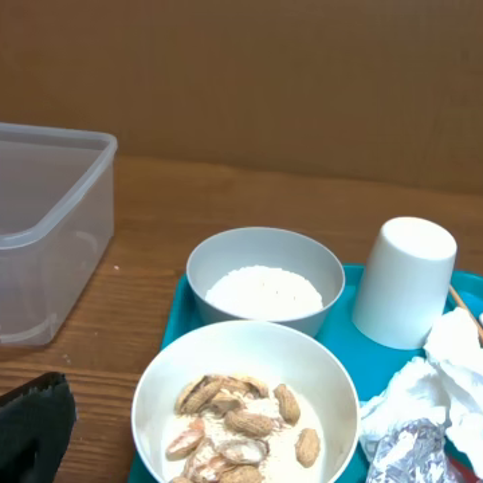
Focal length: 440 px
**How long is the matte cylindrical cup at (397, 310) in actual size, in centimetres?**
My estimate is 10.1 cm.

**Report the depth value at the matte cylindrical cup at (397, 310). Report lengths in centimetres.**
The camera is 32.5 cm from the matte cylindrical cup at (397, 310).

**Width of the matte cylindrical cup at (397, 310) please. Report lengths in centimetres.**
Somewhere near 6.3 cm.

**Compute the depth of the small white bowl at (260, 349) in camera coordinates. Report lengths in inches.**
The small white bowl at (260, 349) sits about 11.1 in away.

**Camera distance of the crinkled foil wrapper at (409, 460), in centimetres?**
Depth: 23.1 cm.

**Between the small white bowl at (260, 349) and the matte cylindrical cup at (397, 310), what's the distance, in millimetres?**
Close to 110 mm.

